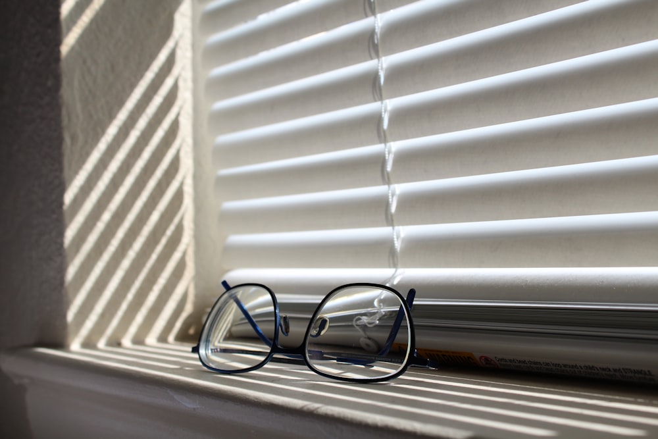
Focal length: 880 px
The range from the camera to the black eyeglass frame at [304, 351] is 0.483 metres.
Measured from the camera, the point at [379, 360] is 0.472 metres away.
The eyeglasses at [328, 335] lies at roughly 0.487 metres from the camera.
